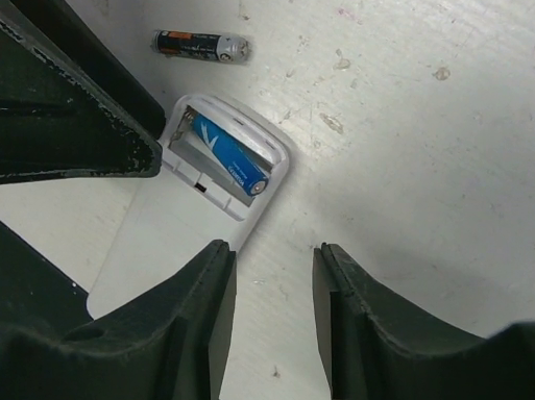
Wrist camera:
From the camera's view, does the gripper sit left or right of the dark battery at (222, 48)?
A) left B) right
B)

Is the dark battery at (222, 48) down or up from the blue battery at (250, 178) as it appears in the image?
A) up B) down
A)

If we drive the gripper forward 5.7 cm, do the fingertips stop short of the point where they'd be even with the dark battery at (222, 48)?
A) Yes B) No
A)

